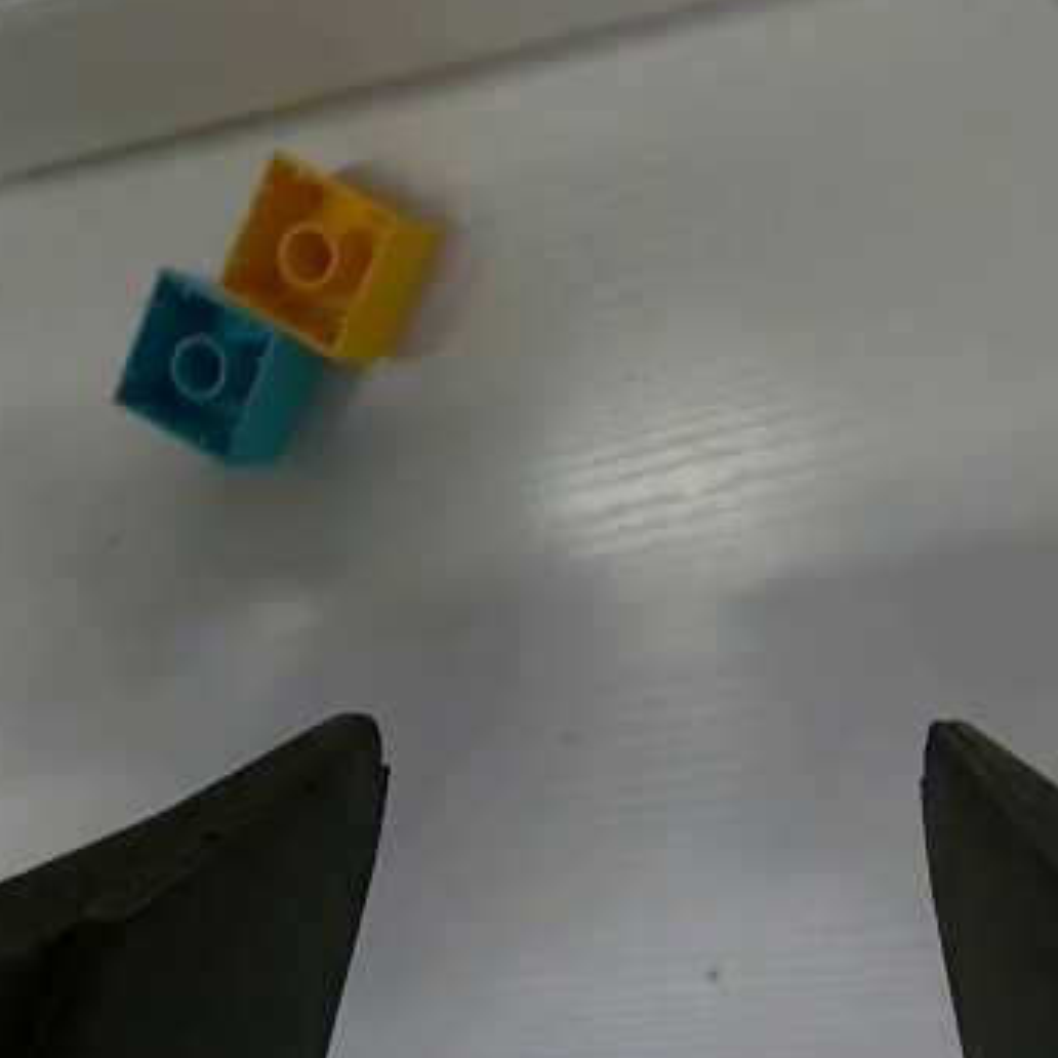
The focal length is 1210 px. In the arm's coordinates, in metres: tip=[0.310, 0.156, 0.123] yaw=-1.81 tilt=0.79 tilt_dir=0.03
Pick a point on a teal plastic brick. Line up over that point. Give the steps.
Teal plastic brick: at (219, 379)
Where the gripper would land: (803, 628)
Error right in the picture ~ -0.120 m
Error up in the picture ~ 0.051 m
Picture right, in the arm's axes = (cos(yaw), sin(yaw)) = (cos(-1.81), sin(-1.81)) = (-0.237, -0.972)
Picture up, in the arm's axes = (-sin(yaw), cos(yaw)) = (0.972, -0.237)
Move = error right * picture right + error up * picture up = -0.120 * (-0.237, -0.972) + 0.051 * (0.972, -0.237) = (0.078, 0.105) m
Goal = tip + move = (0.310, 0.156) + (0.078, 0.105) = (0.388, 0.261) m
Distance to move = sqrt(0.078**2 + 0.105**2) = 0.131 m
Lined up before moving (within 0.02 m)? 0.131 >= 0.02, so no
